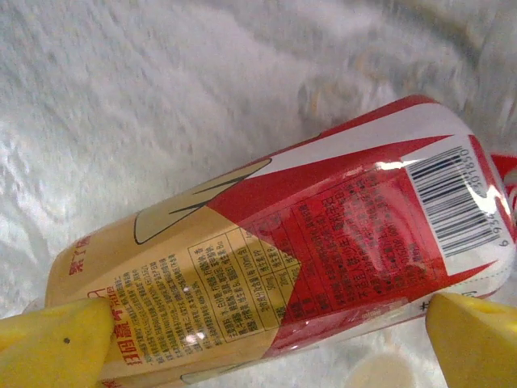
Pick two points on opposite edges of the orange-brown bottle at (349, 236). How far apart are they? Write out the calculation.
True span ≈ 11.7 cm
Edges: (115, 335), (498, 174)
Span in pixels = √((498 - 115)² + (335 - 174)²) = 415 px
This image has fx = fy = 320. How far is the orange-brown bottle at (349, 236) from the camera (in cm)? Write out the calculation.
Depth = focal length · true span / span in pixels = 320 · 11.7 / 415 = 9.0 cm
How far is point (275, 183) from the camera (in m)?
0.091
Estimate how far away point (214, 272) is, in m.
0.088
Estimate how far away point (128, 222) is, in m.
0.103
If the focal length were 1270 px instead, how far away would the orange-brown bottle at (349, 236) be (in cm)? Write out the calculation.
Depth = focal length · true span / span in pixels = 1270 · 11.7 / 415 = 35.8 cm
